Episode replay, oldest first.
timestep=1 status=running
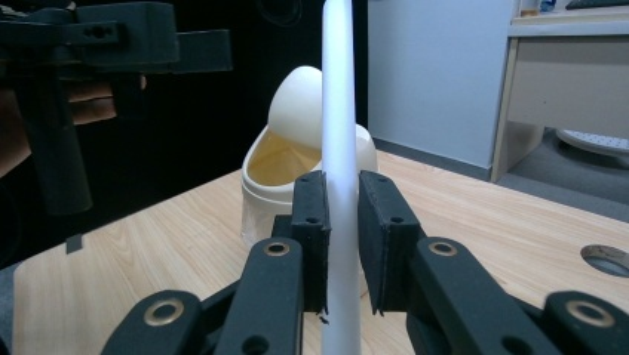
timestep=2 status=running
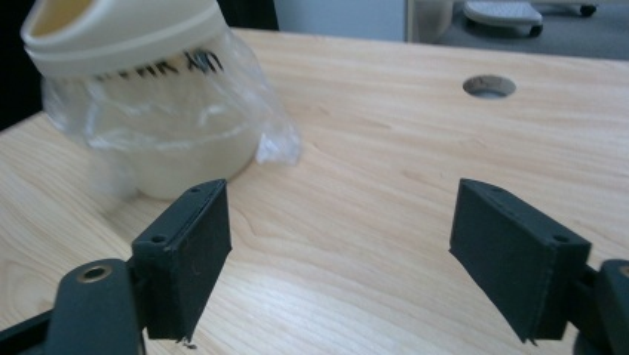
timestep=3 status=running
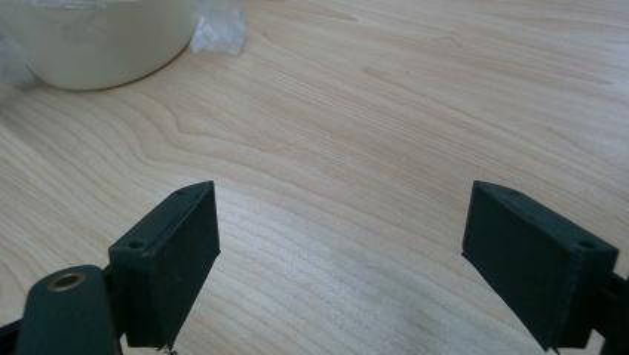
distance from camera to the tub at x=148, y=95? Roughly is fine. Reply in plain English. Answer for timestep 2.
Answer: Approximately 212 mm.
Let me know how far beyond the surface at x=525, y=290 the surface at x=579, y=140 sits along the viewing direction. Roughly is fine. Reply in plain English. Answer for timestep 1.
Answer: It's 1262 mm farther away.
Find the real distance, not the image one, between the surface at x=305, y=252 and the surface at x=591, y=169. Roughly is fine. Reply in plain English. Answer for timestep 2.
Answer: About 215 mm apart.
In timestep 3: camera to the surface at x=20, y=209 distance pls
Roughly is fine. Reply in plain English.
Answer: About 175 mm.
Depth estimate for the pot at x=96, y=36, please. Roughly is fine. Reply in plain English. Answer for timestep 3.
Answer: 190 mm from the camera.
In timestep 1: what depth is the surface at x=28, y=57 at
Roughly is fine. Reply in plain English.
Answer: The camera is 146 mm from the surface at x=28, y=57.
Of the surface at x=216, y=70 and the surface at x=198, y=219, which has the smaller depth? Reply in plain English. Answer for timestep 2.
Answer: It's the surface at x=198, y=219.
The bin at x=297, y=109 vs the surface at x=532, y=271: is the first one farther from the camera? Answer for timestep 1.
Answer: no
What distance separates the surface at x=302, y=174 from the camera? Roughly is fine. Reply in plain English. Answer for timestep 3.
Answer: Around 176 mm.
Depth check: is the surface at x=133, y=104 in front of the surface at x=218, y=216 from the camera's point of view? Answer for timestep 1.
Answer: yes
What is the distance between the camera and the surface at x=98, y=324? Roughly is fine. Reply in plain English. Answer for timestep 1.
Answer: Estimated at 344 mm.
